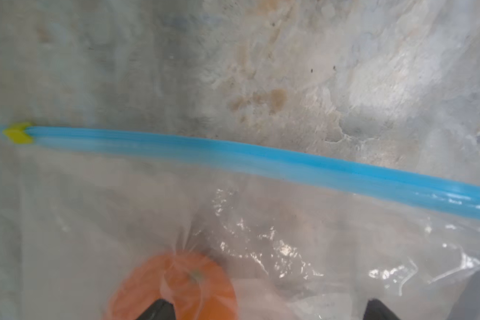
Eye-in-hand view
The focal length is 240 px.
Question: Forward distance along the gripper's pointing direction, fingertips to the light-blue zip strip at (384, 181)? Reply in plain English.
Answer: The along-axis distance from the fingertips to the light-blue zip strip at (384, 181) works out to 5.7 cm.

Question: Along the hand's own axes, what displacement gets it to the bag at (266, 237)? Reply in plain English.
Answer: The hand-frame displacement from the fingertips to the bag at (266, 237) is 0.2 cm to the left, 2.2 cm down and 6.3 cm forward.

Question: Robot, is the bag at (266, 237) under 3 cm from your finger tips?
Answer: No.

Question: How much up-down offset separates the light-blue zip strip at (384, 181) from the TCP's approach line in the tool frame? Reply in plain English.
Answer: Seen from the wrist camera, the light-blue zip strip at (384, 181) sits off the gripper axis vertically, at 2.1 cm up.

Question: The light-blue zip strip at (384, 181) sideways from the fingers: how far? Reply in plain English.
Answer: Laterally, the light-blue zip strip at (384, 181) lies away from the gripper tips by 6.5 cm to the right.

